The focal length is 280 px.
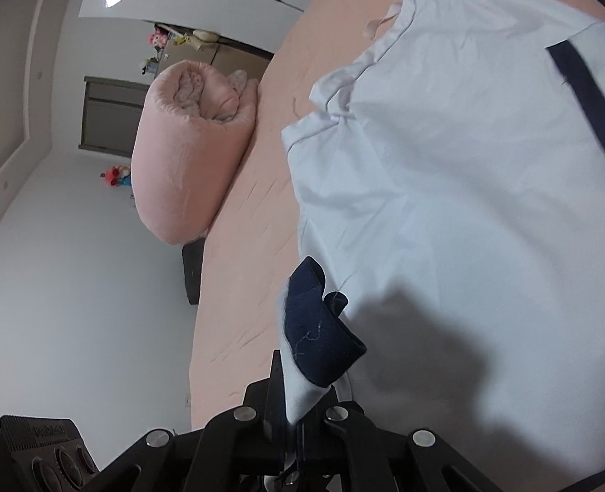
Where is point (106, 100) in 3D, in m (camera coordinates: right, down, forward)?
(-1.836, -1.508, 1.946)

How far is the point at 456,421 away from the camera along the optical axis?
9.0 cm

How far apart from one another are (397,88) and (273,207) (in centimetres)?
27.7

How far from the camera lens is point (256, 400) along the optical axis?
84mm

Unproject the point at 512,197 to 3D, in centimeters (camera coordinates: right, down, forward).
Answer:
(9.0, -2.4, 9.4)

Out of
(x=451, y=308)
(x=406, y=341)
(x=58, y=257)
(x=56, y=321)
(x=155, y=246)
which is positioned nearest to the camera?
(x=451, y=308)

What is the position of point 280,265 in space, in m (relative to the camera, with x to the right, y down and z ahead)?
(-0.029, 0.025, 0.357)

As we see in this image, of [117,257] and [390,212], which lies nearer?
[390,212]

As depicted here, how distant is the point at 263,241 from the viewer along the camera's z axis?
0.447m

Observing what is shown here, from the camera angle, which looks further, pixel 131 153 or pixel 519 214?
pixel 131 153

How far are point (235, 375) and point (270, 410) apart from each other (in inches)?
14.65

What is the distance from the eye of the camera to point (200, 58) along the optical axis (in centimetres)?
155.8

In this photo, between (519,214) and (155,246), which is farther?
(155,246)

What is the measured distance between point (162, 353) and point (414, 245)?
2057 mm

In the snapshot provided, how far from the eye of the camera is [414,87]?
0.199 meters

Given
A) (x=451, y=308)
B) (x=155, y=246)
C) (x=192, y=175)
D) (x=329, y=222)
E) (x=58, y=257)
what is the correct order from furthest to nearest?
(x=155, y=246), (x=58, y=257), (x=192, y=175), (x=329, y=222), (x=451, y=308)

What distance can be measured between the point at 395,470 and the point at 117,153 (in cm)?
333.5

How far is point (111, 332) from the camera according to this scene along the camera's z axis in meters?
1.590

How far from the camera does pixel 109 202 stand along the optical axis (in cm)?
219.0

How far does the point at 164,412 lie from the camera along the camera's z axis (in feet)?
4.859

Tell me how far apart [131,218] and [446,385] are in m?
2.702

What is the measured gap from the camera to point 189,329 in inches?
77.15

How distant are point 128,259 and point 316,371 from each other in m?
2.391
